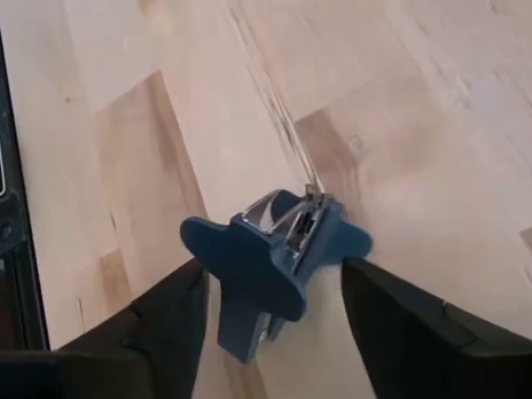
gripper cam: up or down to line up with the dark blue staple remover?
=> up
